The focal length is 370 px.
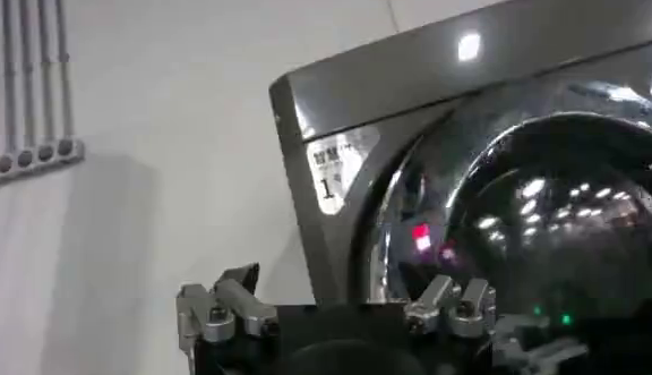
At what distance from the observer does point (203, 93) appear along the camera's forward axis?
4.898 feet

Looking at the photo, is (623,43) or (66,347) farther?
(66,347)

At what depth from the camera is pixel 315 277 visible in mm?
563

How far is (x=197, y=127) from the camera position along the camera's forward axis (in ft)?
4.798

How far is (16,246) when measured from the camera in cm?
148.0

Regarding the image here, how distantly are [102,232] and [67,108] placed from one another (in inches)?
24.06

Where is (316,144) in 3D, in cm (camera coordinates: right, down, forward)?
(-1.6, -6.8, 58.7)

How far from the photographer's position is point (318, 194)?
1.876ft

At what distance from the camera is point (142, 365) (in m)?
1.293

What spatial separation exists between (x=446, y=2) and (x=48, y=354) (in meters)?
1.997

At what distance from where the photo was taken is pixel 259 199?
136.0cm

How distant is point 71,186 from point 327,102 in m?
1.388

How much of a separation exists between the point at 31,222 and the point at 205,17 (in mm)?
1126

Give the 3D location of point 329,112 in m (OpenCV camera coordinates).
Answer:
(0.006, -0.119, 0.595)

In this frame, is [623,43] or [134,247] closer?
[623,43]

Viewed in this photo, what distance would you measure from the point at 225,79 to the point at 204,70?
0.110 m

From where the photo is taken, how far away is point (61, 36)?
167.4 cm

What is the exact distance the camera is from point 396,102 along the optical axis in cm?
58.2

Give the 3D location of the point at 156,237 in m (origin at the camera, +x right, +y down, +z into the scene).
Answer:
(-0.639, 0.188, 1.387)

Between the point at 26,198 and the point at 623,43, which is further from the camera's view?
the point at 26,198

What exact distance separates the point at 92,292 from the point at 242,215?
0.652 metres
